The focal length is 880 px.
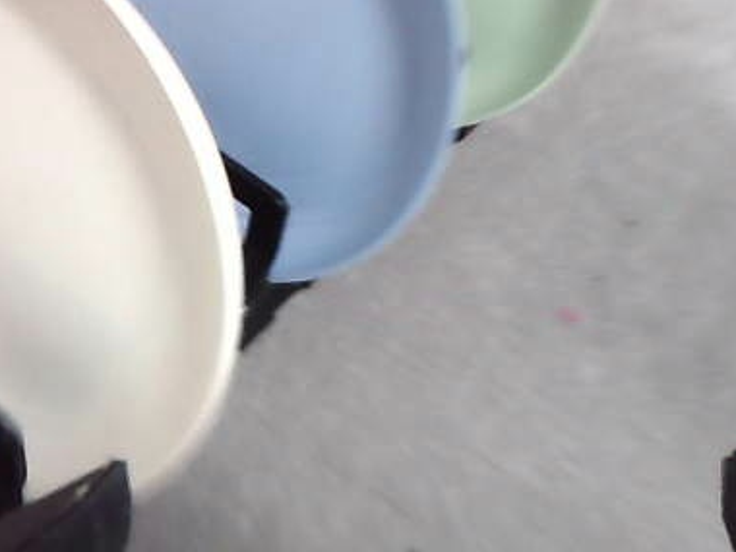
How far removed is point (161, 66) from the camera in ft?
0.845

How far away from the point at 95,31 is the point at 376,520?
0.733 ft

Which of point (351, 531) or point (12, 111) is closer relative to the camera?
point (12, 111)

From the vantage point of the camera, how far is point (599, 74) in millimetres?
610

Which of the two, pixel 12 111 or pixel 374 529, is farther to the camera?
pixel 374 529

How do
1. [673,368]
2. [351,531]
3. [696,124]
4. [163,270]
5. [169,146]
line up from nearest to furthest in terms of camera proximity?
1. [169,146]
2. [163,270]
3. [351,531]
4. [673,368]
5. [696,124]

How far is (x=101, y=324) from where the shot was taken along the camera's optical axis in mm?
317

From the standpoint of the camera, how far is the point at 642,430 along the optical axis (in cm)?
43.2

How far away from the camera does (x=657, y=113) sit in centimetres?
59.6

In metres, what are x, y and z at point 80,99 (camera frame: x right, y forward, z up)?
(-0.092, 0.294, 0.057)

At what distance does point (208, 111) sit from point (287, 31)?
0.059 metres

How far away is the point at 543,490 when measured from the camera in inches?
15.78

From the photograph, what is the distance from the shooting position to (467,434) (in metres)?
0.412

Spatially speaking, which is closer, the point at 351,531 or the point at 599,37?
the point at 351,531

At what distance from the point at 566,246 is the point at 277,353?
0.606 ft

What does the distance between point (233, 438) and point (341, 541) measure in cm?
6.6

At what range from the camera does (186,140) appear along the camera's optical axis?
260mm

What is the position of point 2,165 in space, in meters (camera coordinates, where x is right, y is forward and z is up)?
(-0.127, 0.321, 0.038)

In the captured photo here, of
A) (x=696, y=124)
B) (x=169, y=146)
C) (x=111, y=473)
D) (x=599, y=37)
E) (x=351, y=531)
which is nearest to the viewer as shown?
(x=111, y=473)

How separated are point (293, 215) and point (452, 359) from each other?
0.352 ft

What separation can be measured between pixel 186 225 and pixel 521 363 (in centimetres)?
22.5

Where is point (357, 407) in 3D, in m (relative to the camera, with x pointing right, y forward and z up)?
(-0.005, 0.410, -0.062)

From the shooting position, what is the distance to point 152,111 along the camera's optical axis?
26.8cm
